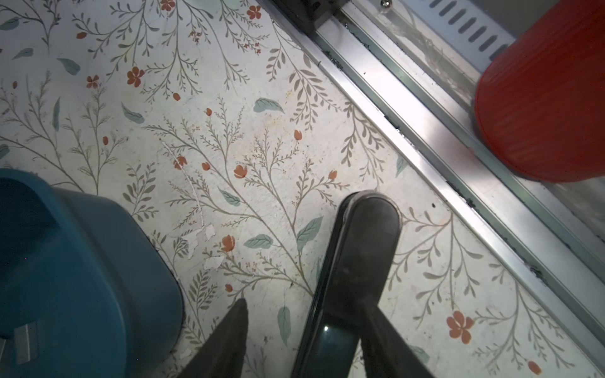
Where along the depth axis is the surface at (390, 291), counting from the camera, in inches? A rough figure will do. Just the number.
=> 6
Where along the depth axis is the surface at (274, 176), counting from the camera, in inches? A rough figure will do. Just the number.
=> 7
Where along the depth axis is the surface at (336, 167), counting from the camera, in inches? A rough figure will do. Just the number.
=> 7
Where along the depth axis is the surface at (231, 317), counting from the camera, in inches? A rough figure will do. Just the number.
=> 3
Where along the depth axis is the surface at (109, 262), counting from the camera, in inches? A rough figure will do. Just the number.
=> 5
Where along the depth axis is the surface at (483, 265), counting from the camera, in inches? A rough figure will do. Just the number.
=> 6
